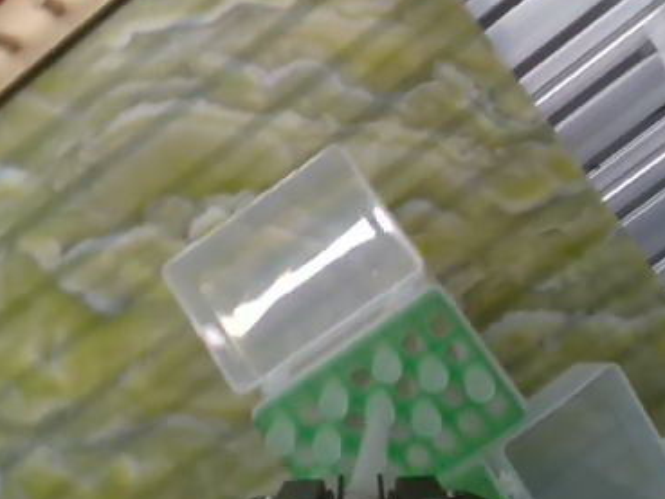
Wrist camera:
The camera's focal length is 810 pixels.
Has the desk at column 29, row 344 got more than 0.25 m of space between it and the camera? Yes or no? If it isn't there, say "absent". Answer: yes
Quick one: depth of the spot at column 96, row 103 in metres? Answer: approx. 0.552 m
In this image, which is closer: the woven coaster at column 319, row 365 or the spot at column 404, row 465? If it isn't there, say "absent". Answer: absent
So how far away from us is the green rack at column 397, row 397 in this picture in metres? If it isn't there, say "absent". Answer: approx. 0.421 m
